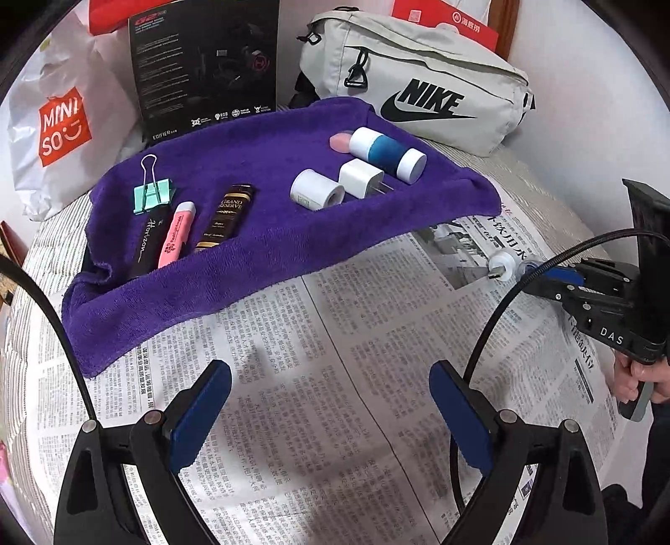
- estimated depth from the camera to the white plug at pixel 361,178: 191 millimetres
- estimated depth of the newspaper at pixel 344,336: 146 millimetres
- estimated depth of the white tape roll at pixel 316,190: 174 millimetres
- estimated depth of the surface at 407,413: 121 millimetres
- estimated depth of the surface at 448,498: 93 millimetres
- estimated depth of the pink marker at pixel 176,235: 159 millimetres
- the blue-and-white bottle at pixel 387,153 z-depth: 216 millimetres
